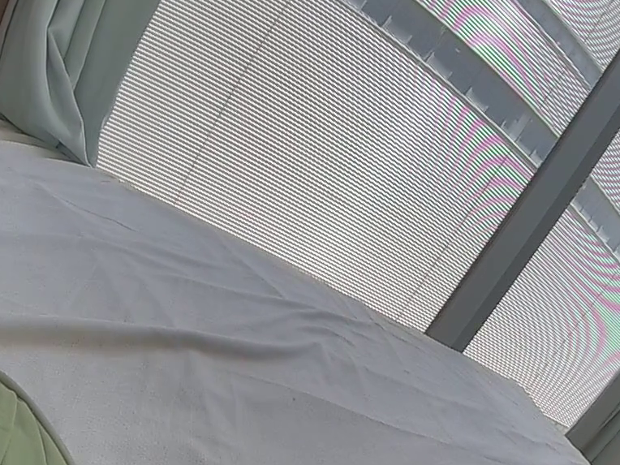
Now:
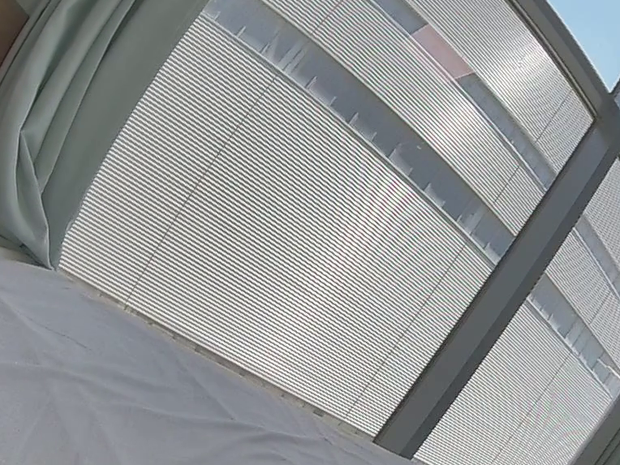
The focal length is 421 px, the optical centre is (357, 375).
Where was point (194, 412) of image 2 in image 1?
[242, 293]
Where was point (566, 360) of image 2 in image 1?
[614, 272]
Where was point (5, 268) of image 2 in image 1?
[42, 163]
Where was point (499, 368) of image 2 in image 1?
[547, 270]
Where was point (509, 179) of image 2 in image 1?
[554, 80]
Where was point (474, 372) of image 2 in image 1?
[522, 272]
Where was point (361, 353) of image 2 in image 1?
[406, 251]
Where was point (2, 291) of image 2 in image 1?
[40, 184]
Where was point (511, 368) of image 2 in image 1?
[560, 270]
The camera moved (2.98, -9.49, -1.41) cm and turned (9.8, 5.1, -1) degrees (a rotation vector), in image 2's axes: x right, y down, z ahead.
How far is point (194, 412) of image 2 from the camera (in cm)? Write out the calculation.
In image 1: (242, 293)
Lens distortion: too large to triangulate
Depth ≈ 75.5 cm
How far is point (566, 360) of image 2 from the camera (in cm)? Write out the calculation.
In image 1: (614, 272)
Lens distortion: too large to triangulate
Depth ≈ 171.1 cm
